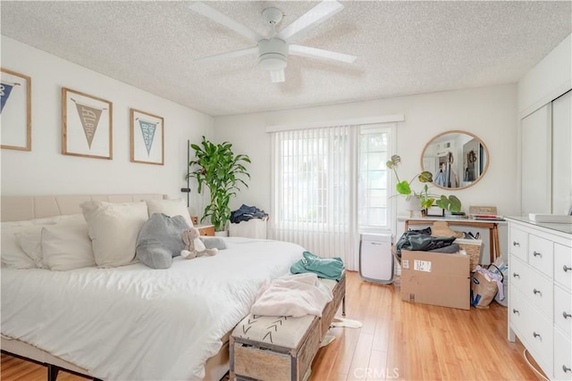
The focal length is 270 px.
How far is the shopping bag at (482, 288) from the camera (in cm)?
267.4
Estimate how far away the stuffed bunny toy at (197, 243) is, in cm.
224.6
